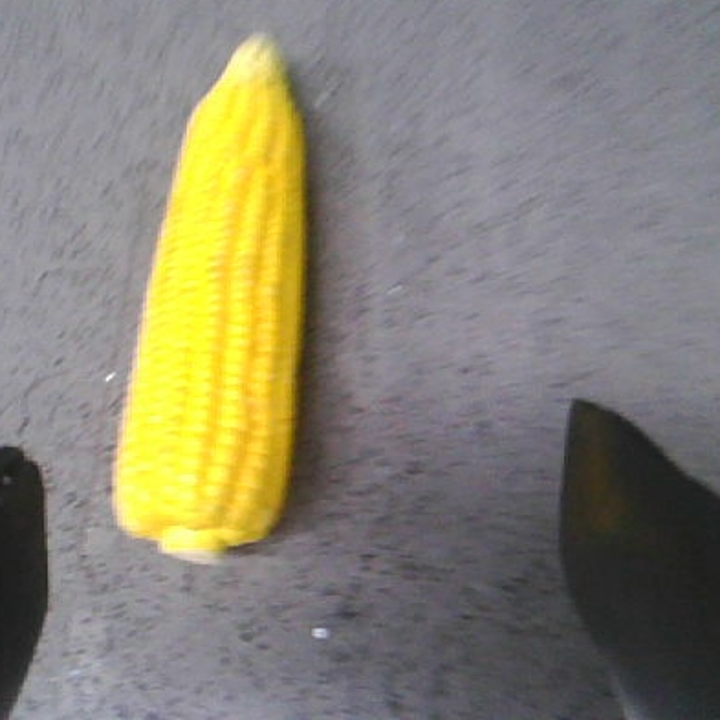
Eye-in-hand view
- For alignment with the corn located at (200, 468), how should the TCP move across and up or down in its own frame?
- 0.029 m left; 0.070 m down
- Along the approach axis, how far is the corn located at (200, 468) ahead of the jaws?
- 0.115 m
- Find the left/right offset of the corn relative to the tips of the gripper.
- 0.029 m left
